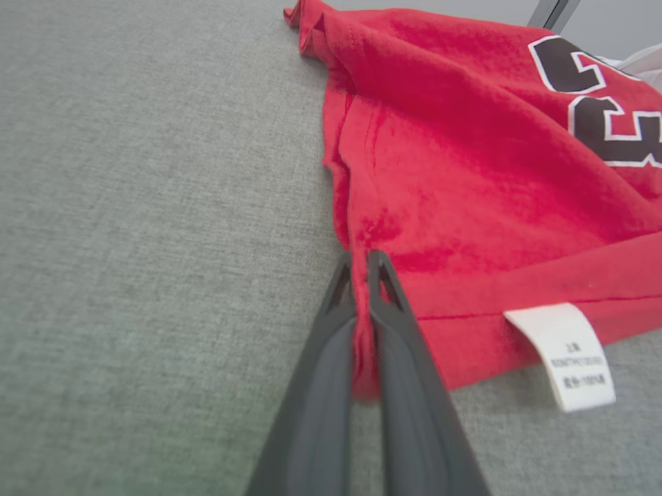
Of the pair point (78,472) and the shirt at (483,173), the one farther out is the shirt at (483,173).
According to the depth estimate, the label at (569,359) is 0.086m from the camera.
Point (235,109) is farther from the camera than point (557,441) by 0.069m.
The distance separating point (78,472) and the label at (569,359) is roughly 0.125m.
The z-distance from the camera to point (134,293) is 0.107m.
